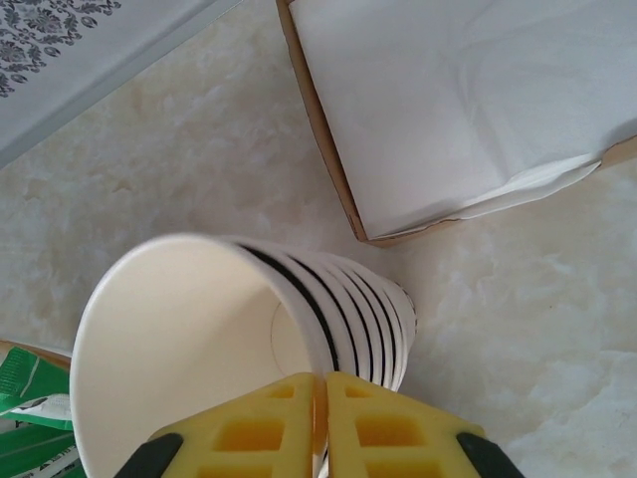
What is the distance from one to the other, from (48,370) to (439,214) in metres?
0.215

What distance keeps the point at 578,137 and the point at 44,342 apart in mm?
551

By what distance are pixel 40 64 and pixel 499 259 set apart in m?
0.506

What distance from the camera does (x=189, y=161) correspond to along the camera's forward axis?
1.263ft

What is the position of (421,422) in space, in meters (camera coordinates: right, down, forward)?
(0.018, 0.031, 0.068)

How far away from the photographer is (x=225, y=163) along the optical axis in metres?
0.368

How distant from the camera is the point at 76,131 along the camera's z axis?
0.459m

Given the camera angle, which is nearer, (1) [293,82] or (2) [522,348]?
(2) [522,348]

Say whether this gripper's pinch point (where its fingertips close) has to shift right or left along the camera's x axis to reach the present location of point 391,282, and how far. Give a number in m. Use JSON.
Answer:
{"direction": "right", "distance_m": 0.050}

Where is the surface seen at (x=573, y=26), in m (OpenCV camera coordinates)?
(0.146, -0.124, 0.221)

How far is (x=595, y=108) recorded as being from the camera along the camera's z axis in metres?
0.214

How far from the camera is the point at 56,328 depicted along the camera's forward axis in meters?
0.446

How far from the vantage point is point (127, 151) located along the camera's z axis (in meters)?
0.421

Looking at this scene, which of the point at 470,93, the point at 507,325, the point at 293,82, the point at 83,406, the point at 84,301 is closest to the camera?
the point at 83,406

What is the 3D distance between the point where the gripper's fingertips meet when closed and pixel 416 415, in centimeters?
2.9

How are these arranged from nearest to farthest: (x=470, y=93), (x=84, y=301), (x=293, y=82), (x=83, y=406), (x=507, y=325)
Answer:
(x=83, y=406) < (x=470, y=93) < (x=507, y=325) < (x=293, y=82) < (x=84, y=301)

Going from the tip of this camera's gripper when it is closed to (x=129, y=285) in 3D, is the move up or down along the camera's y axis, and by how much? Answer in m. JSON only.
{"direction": "up", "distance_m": 0.022}

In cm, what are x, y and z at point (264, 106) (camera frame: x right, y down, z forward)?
(-4.9, -12.5, 35.5)

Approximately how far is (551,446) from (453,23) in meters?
0.278

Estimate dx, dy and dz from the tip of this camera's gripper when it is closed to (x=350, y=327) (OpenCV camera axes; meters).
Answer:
(0.009, -0.009, 0.029)

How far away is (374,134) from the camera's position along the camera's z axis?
0.883 feet

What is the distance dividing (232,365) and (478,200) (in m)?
0.173

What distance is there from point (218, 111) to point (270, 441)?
0.356 metres

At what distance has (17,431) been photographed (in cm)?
18.8

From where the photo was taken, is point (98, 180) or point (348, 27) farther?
point (98, 180)

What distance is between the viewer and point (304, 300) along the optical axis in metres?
0.103

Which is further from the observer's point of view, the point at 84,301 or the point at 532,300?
the point at 84,301
